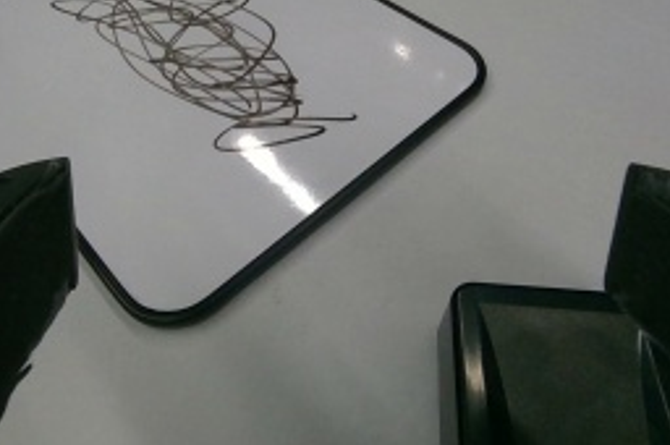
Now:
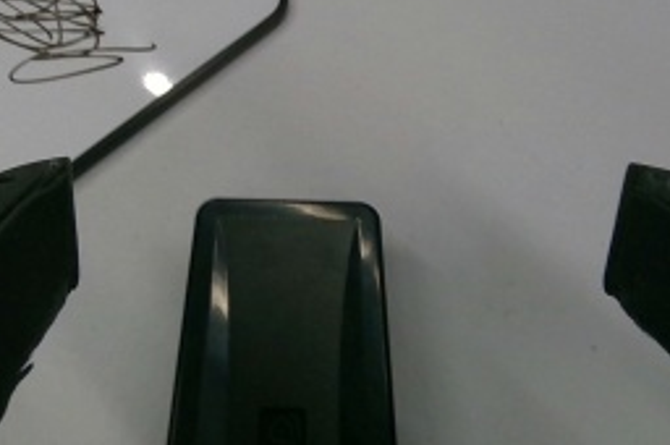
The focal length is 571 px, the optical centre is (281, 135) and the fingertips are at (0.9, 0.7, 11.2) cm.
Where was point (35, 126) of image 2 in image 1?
[243, 195]
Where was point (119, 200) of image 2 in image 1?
[335, 276]
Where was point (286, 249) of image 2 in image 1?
[565, 343]
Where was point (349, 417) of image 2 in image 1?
out of view
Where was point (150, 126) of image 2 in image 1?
[359, 199]
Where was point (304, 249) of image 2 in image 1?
[584, 345]
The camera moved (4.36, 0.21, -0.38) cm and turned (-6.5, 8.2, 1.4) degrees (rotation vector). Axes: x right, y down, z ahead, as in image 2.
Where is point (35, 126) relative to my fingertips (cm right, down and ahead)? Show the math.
Match in image 1: (243, 195)
Lens distortion: small
Without the rotation = (243, 195) rotated by (6.5, -8.2, -1.4) degrees = (161, 132)
Disparity in x = 161 - 35 = 126 px
Pixels from centre = 161 - 281 = -120 px
Depth = (focal length * move right - pixels from centre * move ahead) / disparity = (571 * 4.36 - (-120) * (-0.38)) / 126 = (2489.56 - 45.6) / 126 = 2443.96 / 126 = 19.4 cm
Right of the camera = (x - centre x) * depth / focal length = (35 - 281) * 19.4 / 571 = -8.4 cm
Down from the camera = (y - centre y) * depth / focal length = (126 - 135) * 19.4 / 571 = -0.3 cm
Offset = (right, down, depth) - fingertips = (-8.4, -0.3, 19.4) - (0.9, 0.7, 11.2) = (-9.3, -1.0, 8.2) cm
Between the fingers? no
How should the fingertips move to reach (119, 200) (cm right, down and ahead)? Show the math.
Match in image 1: (335, 276)
Lens distortion: small
Without the rotation = (335, 276) rotated by (6.5, -8.2, -1.4) degrees = (255, 208)
Disparity in x = 255 - 119 = 136 px
Pixels from centre = 255 - 281 = -26 px
Depth = (focal length * move right - pixels from centre * move ahead) / disparity = (571 * 4.36 - (-26) * (-0.38)) / 136 = (2489.56 - 9.88) / 136 = 2479.68 / 136 = 18.2 cm
Right of the camera = (x - centre x) * depth / focal length = (119 - 281) * 18.2 / 571 = -5.2 cm
Down from the camera = (y - centre y) * depth / focal length = (200 - 135) * 18.2 / 571 = 2.1 cm
Offset = (right, down, depth) - fingertips = (-5.2, 2.1, 18.2) - (0.9, 0.7, 11.2) = (-6.1, 1.4, 7.0) cm
Between the fingers? no
